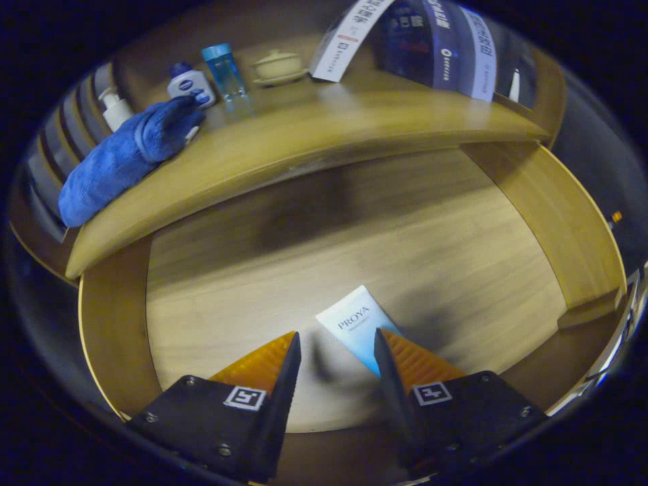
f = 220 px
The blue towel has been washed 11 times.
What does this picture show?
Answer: A two-jawed gripper reaches into an open wooden drawer holding a white and light-blue tube, with several items on the surface above.
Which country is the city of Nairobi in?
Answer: Nairobi is in Kenya.
Report the depth value at the flat white-and-light-blue squeeze tube located at [356, 324]. I need it in meters. Just the number.
Answer: 0.161
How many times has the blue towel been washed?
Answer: 11 times
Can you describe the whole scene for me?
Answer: A fisheye view looks into an open wooden drawer where a white and light-blue tube lies near the black and orange jaws of a gripper. On the wooden surface above are a rolled blue towel, some bottles, a small lidded dish and printed cards or boxes. The edges of the view are dark and curved.
Estimate how far from the lens point [206, 252] is. I need it in meters. Just the number.
Answer: 0.232
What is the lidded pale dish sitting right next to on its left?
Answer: A clear blue bottle
Distance to point [518, 201] exceeds distance to point [327, 394] by how much? I need it in meters. Just the number.
Answer: 0.037
